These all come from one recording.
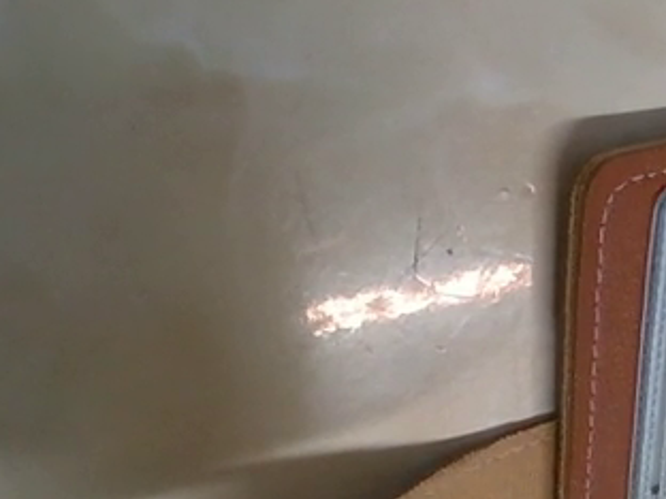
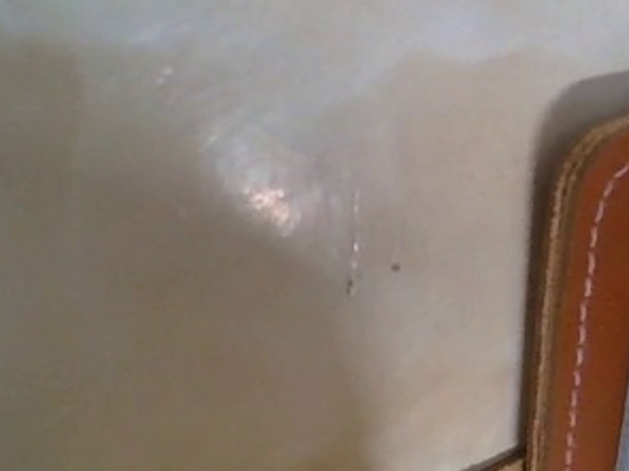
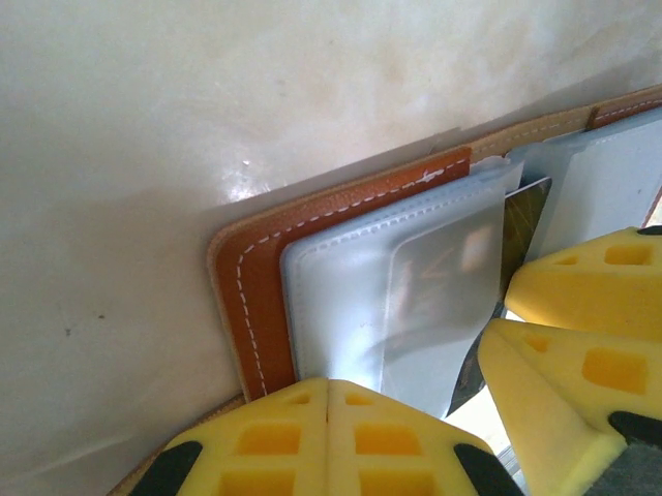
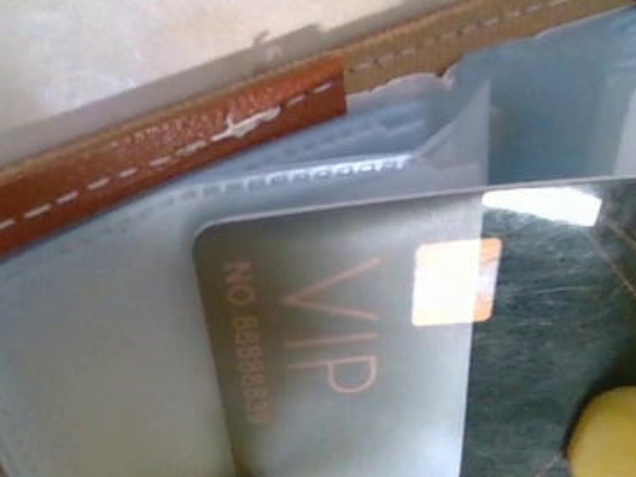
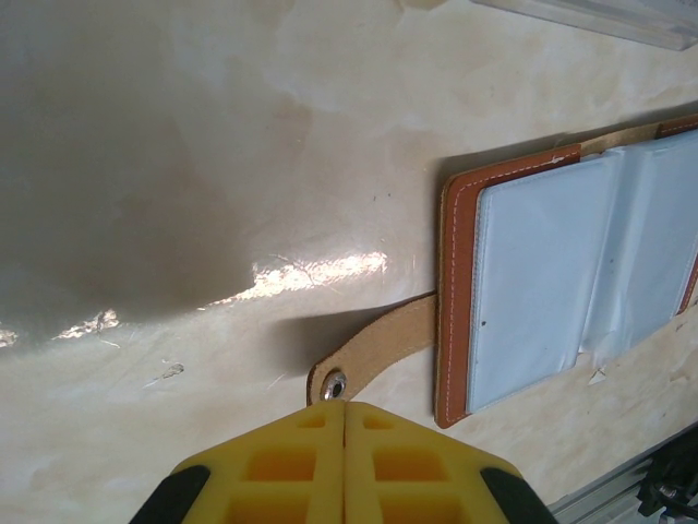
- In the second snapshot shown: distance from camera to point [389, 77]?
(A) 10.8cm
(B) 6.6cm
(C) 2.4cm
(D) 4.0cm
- (B)
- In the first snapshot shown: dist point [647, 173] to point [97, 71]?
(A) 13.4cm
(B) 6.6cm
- (B)
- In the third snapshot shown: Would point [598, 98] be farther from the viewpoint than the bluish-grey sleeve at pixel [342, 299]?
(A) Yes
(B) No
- (A)
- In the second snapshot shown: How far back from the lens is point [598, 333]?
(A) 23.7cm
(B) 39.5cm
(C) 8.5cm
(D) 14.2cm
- (C)
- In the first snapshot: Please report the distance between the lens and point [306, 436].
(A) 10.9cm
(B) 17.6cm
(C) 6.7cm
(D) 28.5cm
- (A)
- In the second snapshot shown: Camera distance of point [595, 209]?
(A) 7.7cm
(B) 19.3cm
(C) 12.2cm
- (A)
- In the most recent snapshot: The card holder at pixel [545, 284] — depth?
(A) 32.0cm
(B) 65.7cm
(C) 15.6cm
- (C)
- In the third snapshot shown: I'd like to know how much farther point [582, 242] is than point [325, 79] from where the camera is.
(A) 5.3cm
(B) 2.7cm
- (A)
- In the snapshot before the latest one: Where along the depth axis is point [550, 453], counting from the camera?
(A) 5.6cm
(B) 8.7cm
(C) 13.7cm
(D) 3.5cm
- (B)
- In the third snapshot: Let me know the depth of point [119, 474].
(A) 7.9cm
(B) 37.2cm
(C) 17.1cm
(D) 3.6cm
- (A)
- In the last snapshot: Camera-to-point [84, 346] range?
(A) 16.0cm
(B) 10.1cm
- (B)
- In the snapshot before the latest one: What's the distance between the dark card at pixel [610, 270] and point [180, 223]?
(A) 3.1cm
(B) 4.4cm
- (B)
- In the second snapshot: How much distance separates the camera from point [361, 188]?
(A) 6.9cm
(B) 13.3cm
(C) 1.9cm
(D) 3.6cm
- (A)
